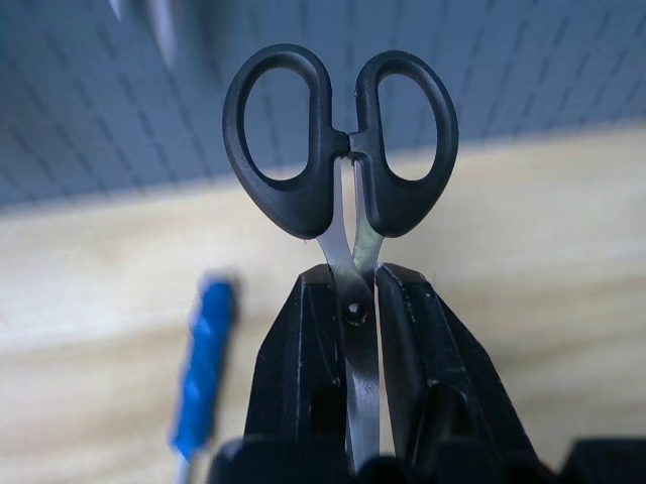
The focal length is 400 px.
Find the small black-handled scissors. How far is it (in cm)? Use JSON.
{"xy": [342, 141], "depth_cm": 9.2}
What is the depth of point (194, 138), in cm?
25.1
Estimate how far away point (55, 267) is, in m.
0.256
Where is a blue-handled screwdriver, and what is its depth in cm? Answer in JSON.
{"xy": [204, 364], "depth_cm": 19.9}
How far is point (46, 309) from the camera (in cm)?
24.0
